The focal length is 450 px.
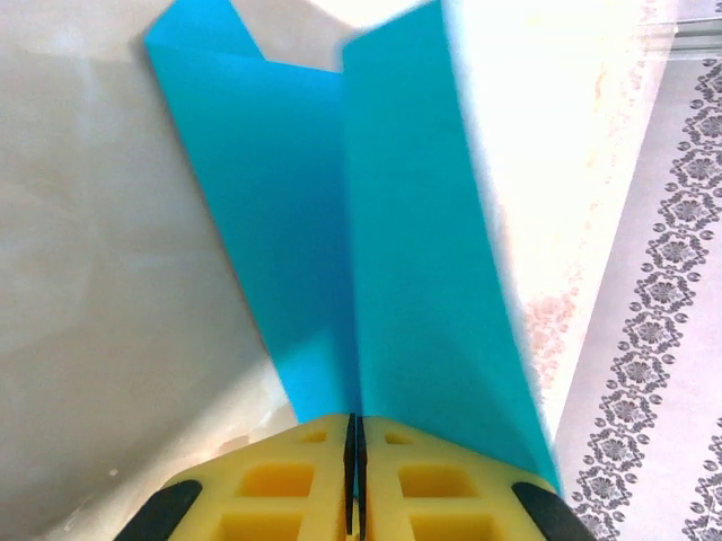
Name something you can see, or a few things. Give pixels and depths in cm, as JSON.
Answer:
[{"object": "paper", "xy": [371, 227], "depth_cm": 8.6}]

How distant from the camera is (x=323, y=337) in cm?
11.1

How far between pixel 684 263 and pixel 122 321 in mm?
730

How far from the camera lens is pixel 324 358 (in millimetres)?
113

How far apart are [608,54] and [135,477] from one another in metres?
0.373

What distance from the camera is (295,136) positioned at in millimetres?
93

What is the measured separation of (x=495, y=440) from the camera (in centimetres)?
7.7

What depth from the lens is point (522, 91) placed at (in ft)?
0.650

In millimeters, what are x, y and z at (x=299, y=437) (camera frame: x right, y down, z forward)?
(-10, 29, 79)

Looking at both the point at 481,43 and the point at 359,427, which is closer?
the point at 359,427

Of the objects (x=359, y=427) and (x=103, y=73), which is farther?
(x=359, y=427)

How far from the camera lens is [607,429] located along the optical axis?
2.101 feet

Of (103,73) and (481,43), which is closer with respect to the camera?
(103,73)

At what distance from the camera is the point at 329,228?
106 mm

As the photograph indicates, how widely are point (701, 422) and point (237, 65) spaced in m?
0.735

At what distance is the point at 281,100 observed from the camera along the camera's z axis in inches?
3.49

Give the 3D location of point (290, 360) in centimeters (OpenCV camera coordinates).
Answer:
(-1.6, 2.1, 11.0)

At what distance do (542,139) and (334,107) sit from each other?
176mm
